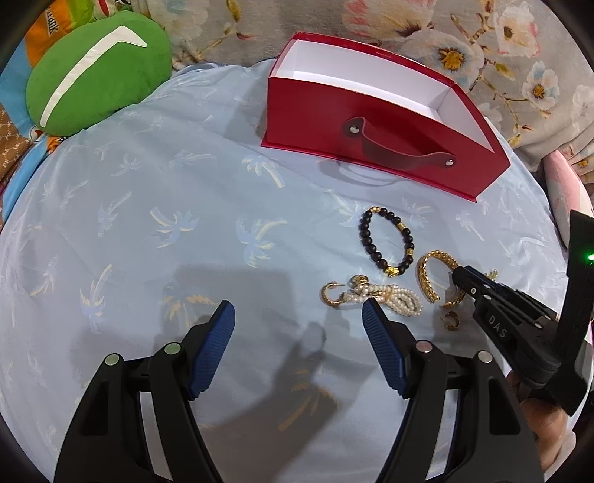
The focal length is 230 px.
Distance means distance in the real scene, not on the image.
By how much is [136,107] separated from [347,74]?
0.410 m

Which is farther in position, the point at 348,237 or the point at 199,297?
the point at 348,237

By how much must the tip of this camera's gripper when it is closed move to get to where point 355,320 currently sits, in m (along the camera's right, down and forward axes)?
(0.043, 0.023, 0.026)

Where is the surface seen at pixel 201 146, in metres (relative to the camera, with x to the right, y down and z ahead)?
(-0.114, -0.113, 0.239)

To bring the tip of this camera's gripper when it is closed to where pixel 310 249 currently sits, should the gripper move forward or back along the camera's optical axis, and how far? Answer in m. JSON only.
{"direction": "forward", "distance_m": 0.054}

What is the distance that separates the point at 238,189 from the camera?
21.0cm

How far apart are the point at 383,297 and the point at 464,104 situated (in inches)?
15.81

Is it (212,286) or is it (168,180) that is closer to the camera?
(212,286)

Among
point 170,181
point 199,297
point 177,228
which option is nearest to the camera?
point 199,297

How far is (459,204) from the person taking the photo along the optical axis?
0.259 m

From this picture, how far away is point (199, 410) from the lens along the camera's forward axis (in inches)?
4.20

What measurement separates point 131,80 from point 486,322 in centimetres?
64.7

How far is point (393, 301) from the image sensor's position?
162mm

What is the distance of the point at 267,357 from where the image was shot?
13.5cm

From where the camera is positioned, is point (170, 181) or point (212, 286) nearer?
point (212, 286)

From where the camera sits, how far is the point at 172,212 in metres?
0.185

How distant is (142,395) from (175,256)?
0.367 feet

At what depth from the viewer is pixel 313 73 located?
0.358 m

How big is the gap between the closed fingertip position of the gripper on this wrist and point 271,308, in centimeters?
3.2

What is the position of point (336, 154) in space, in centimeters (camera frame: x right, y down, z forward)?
(4.7, -10.3, 25.7)

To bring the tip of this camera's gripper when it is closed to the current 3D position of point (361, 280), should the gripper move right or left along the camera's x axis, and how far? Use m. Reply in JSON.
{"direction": "right", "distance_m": 0.050}

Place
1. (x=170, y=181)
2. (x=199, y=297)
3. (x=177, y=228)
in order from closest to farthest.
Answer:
(x=199, y=297) → (x=177, y=228) → (x=170, y=181)

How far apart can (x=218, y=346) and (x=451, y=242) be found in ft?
0.816

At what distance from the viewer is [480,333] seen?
15.8 cm

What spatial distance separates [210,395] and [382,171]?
0.285 metres

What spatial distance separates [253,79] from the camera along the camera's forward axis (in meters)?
0.340

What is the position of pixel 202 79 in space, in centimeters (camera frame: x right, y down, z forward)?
(-18.4, -31.2, 33.4)
